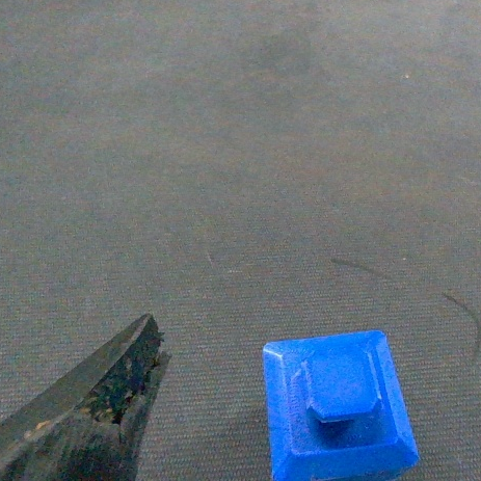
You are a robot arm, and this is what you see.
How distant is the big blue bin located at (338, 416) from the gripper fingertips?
~3.4cm.
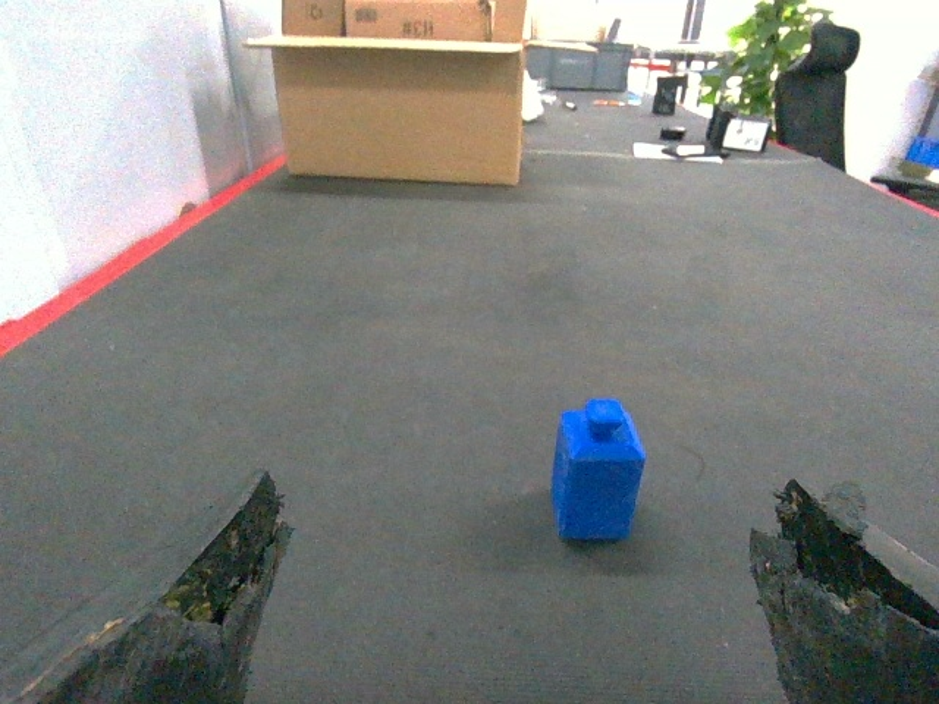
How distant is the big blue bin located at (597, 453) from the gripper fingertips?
~25.7cm.
